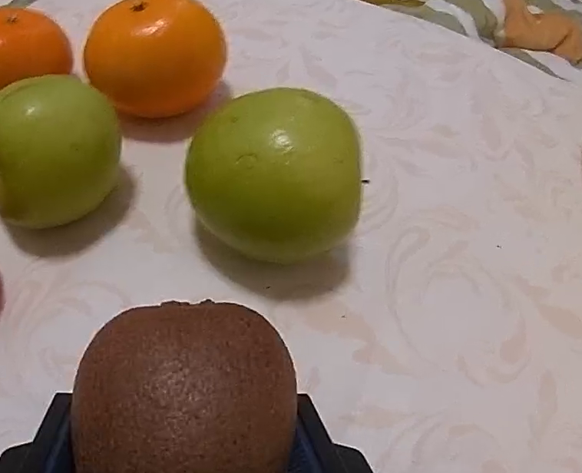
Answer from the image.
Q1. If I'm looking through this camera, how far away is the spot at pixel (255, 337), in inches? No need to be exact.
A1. Roughly 4 in.

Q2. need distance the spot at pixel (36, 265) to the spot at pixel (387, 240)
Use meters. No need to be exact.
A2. Roughly 0.12 m.

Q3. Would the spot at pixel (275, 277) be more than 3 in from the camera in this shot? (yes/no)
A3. Yes.

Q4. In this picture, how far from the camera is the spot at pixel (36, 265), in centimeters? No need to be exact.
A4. Roughly 14 cm.

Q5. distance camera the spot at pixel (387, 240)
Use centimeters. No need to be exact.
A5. Roughly 17 cm.

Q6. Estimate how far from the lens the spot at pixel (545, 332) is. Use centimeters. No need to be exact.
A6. Roughly 15 cm.

